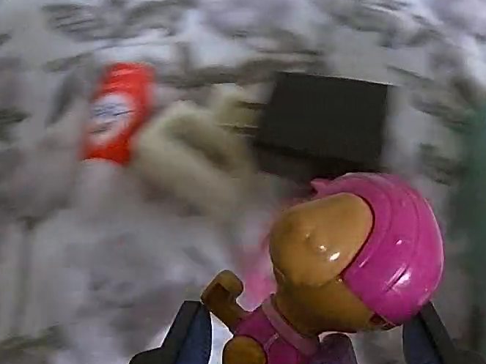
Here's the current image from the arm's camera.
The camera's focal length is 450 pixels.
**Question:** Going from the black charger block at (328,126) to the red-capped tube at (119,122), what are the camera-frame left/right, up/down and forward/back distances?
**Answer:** left by 92 mm; up by 8 mm; forward by 27 mm

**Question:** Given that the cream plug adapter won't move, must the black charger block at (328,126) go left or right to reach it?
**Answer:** left

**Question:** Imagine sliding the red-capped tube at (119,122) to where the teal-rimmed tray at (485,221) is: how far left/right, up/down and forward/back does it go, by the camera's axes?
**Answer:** right by 172 mm; down by 46 mm; forward by 19 mm

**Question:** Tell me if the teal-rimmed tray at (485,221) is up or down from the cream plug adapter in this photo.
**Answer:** down

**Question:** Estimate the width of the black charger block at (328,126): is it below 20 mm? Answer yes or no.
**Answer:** no

